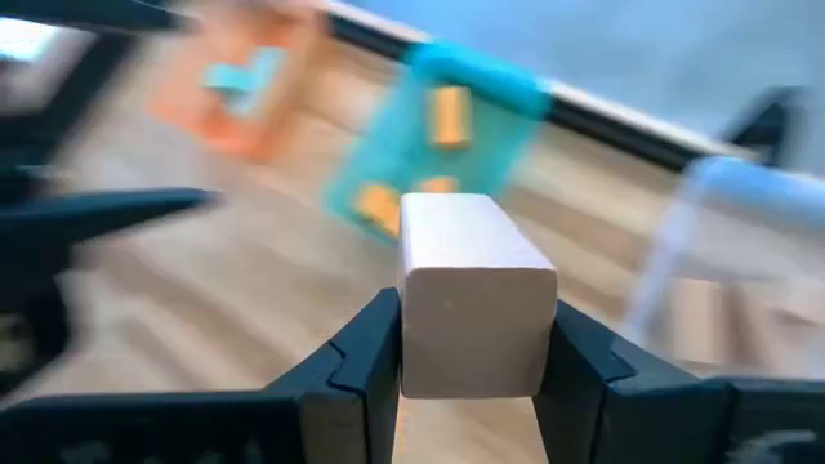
Operator: To reach the teal bin at (396, 160), which is stationary, would the plain wood block at (480, 288) move closer to the camera or farther from the camera?
Robot: farther
Operator: In the image, should the plain wood block at (480, 288) move up or down to reach the teal bin at (396, 160)?
Robot: up
Operator: Is the plain wood block at (480, 288) narrower than 0.6 inches or not? True or false?
Robot: False.
